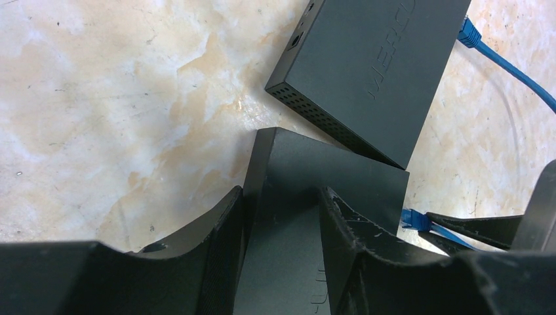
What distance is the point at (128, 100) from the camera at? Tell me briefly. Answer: Around 131mm.
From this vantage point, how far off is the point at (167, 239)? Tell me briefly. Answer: Close to 82mm.
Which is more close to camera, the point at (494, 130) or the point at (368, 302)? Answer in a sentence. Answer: The point at (368, 302) is nearer.
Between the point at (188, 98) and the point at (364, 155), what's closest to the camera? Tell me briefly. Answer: The point at (188, 98), by the look of it.
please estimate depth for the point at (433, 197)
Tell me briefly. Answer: Looks like 232mm.
